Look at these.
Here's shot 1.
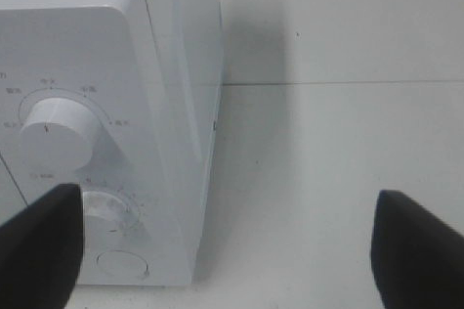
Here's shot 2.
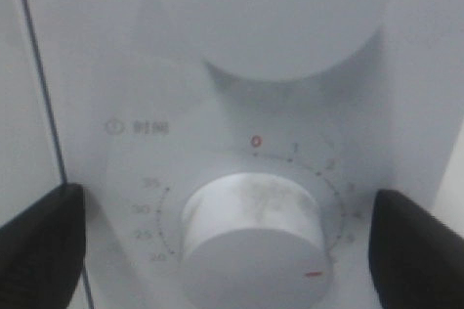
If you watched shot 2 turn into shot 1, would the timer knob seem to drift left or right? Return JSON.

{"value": "left"}

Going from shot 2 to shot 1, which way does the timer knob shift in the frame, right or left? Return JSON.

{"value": "left"}

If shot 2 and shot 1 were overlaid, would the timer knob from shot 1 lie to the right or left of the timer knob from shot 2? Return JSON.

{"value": "left"}

